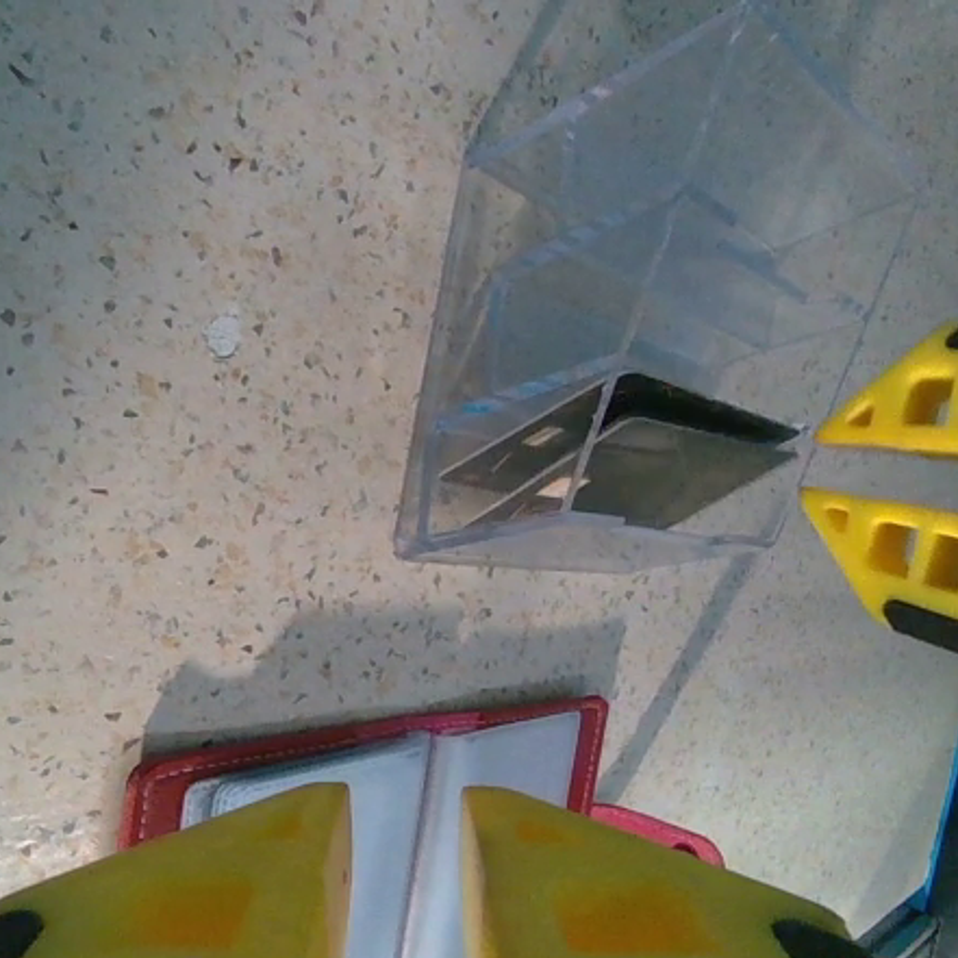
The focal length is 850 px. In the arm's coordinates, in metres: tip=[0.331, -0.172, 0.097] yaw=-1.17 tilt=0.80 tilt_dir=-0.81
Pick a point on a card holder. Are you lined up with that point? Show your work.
Card holder: pixel (357, 759)
Spot straight below the gripper: (81, 633)
Error right in the picture ≈ 0.055 m
Error up in the picture ≈ -0.041 m
Picture right, in the arm's axes = (cos(yaw), sin(yaw)) = (cos(-1.17), sin(-1.17)) = (0.390, -0.921)
Picture up, in the arm's axes = (-sin(yaw), cos(yaw)) = (0.921, 0.390)
Move = error right · picture right + error up · picture up = 0.055 · (0.390, -0.921) + (-0.041) · (0.921, 0.390) = (-0.016, -0.067) m
Target = tip + move = (0.331, -0.172) + (-0.016, -0.067) = (0.315, -0.239) m
Length of the move = √((-0.016)² + (-0.067)²) = 0.069 m
Lined up (within 0.02 m)? 0.069 ≥ 0.02, so no
